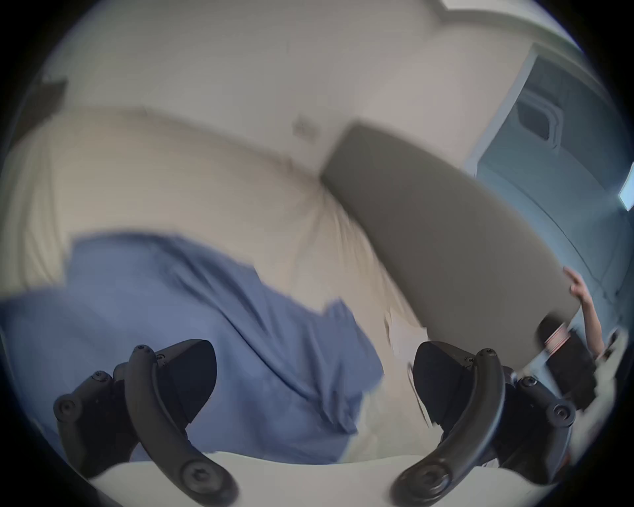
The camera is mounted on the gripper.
Does the spot at column 352, row 300 appear deeper in the image than the spot at column 371, row 123? Write 1 for yes and 0 for no. -> 0
How far does the camera sit from the spot at column 282, row 268, in mm? -> 421
Is the spot at column 216, row 221 farther from the camera than the spot at column 253, row 152, or is it the other way around? -> spot at column 253, row 152
Tell me the distance between the spot at column 352, row 300 and the spot at column 216, row 221. (Unit: mm) -> 395
The spot at column 162, row 228 — depth, in mm? -> 285
So is the spot at column 235, row 321 further from the camera than 400mm, would you say? Write 1 for yes and 0 for no. -> 0
Calculate the distance from the spot at column 235, row 321 to the spot at column 253, row 152. (Unit: mm) -> 1041
